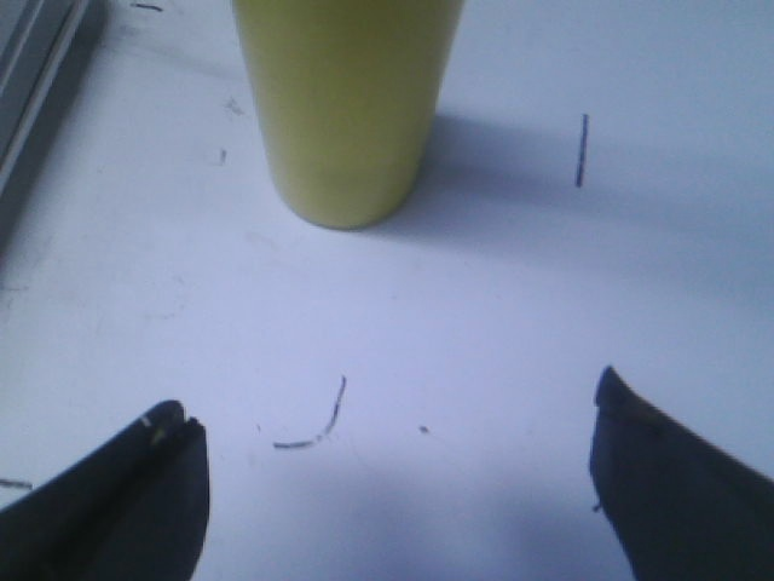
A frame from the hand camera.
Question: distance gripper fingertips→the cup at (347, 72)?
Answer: About 9 cm

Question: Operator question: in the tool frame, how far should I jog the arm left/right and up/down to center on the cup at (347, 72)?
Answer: 1 cm to the left and 7 cm up

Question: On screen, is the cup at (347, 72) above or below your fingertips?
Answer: Above

